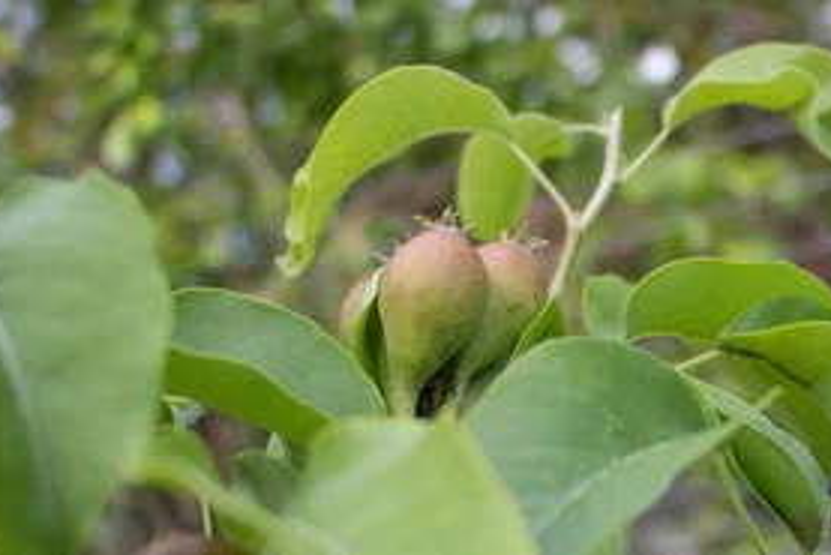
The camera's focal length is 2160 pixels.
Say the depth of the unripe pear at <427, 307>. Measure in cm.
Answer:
41.1 centimeters
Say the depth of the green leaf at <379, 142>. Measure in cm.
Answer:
45.2 centimeters
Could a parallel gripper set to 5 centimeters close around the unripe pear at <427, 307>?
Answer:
yes
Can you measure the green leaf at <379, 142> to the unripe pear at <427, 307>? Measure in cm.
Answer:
5.5 centimeters
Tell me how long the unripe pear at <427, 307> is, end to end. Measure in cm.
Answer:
3.7 centimeters
